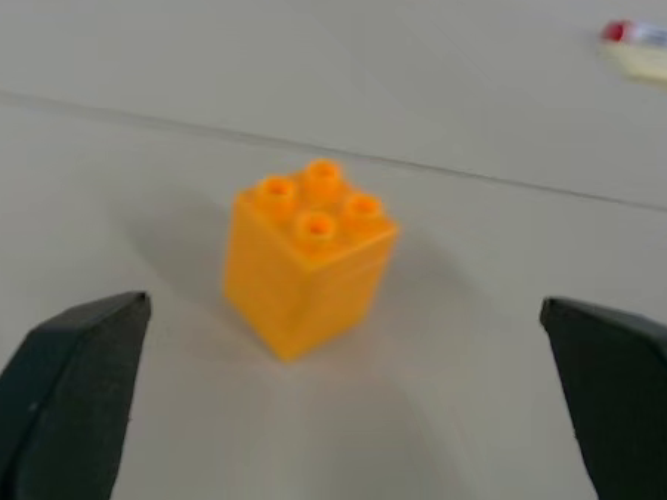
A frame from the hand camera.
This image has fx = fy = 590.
How far is the orange-yellow cube seen at (306, 256) from me, looking through this camera? A rough figure will do. Write numbers in words. Answer: Fifteen centimetres
How far is the point at (326, 272) from me, looking through this camera? A rough figure will do. Write numbers in words. Answer: Fifteen centimetres
How far is the point at (259, 339) from me, looking through this camera? A rough figure will do. Write numbers in words. Answer: Seventeen centimetres
How far is the point at (314, 360) from me, looking through this camera? A rough figure will do. Write numbers in words. Answer: Seventeen centimetres
